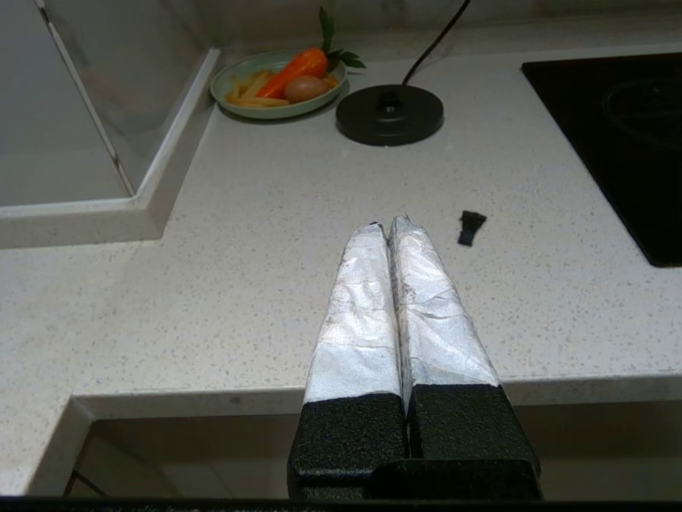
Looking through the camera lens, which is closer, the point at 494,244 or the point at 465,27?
the point at 494,244

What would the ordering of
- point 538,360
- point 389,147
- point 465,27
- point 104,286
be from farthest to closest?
point 465,27
point 389,147
point 104,286
point 538,360

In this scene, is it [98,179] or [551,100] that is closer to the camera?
[98,179]

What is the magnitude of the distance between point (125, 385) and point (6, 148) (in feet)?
0.798

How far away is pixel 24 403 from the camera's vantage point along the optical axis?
0.346 m

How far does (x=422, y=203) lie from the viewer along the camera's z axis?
0.486 meters

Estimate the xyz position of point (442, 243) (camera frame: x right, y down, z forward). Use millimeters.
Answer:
(97, -12, 441)

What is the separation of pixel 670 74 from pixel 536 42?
0.193 metres

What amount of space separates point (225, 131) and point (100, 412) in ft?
1.280

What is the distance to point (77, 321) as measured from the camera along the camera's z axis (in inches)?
15.77

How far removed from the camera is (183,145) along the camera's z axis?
554 millimetres

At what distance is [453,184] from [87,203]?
0.375 meters

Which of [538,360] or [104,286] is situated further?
[104,286]

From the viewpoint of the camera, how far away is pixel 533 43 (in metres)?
0.728

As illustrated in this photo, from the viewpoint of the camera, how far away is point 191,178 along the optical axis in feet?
1.793

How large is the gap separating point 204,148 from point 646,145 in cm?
52.8

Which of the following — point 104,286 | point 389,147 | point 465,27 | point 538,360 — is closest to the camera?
point 538,360

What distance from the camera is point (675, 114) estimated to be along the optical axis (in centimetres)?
56.7

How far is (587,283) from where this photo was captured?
0.394 metres

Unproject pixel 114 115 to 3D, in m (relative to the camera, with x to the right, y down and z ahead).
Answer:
(-0.207, -0.128, 0.424)

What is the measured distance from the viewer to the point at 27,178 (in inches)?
17.11

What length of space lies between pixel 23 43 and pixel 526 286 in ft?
1.450

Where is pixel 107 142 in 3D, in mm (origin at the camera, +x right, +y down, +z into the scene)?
(-206, -100, 412)
